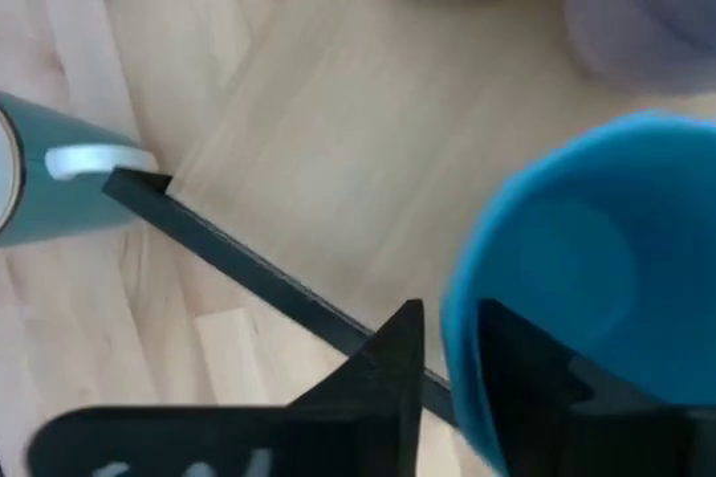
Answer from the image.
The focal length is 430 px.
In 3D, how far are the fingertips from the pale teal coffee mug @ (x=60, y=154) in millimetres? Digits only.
251
